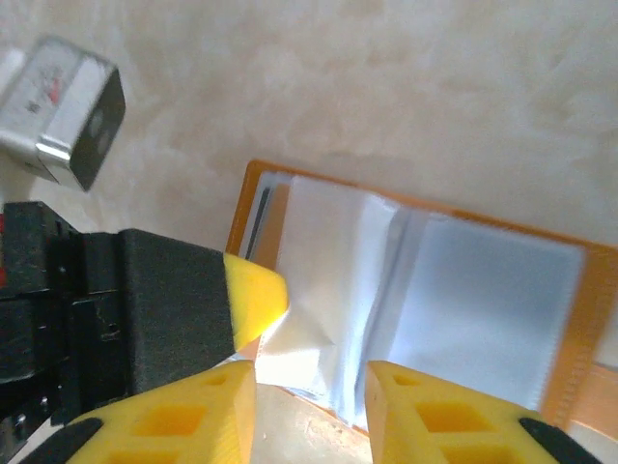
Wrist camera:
Operator: Depth reading at the point at (252, 114)? Use cm. Use a full sentence.
Robot: Looking through the camera, the point at (252, 114) is about 20.5 cm away.
Operator: distance from camera to the point at (565, 268)? Use cm. Tell me briefly.
Robot: The depth at the point at (565, 268) is 13.2 cm.
Operator: Does the gap between the lens and the point at (157, 98) exceed 40 cm?
Robot: no
Operator: Distance, the point at (382, 434) to the point at (157, 98)? Use cm. Use a full sentence.
Robot: The point at (157, 98) lies at a distance from the point at (382, 434) of about 23.5 cm.
